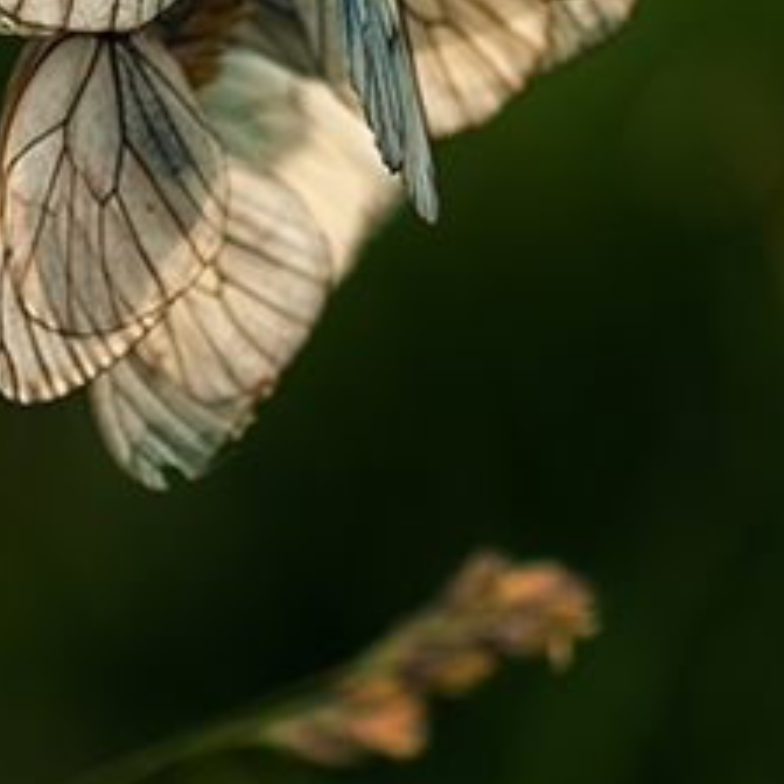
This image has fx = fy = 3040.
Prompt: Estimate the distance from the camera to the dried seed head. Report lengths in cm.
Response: roughly 25.8 cm

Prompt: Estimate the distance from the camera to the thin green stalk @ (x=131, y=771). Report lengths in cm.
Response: roughly 25.0 cm

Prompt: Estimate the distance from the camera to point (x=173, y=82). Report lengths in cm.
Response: roughly 22.7 cm

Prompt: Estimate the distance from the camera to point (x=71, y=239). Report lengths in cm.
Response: roughly 22.1 cm

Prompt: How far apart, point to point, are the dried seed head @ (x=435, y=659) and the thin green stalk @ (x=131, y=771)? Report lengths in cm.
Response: roughly 2.8 cm

